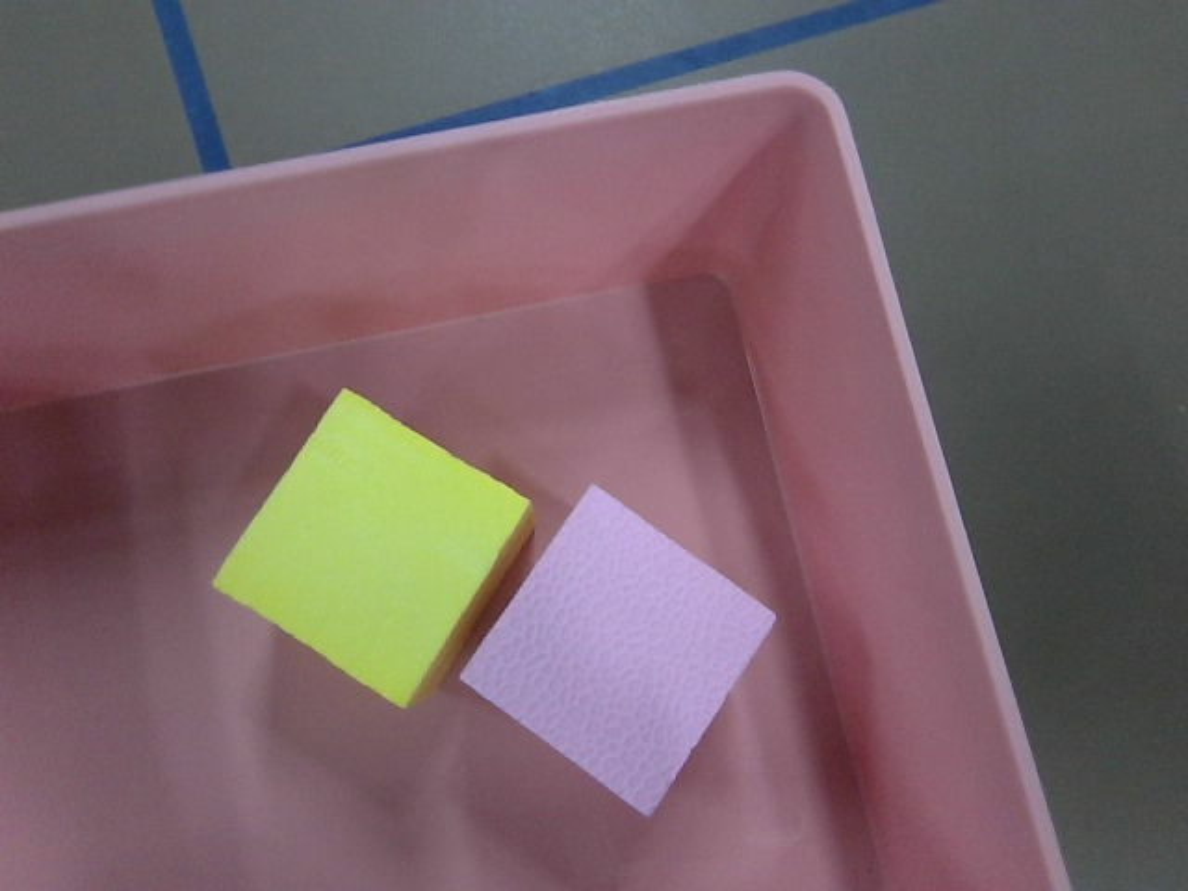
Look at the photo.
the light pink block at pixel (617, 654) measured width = 63 millimetres
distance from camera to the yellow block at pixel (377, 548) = 248 millimetres
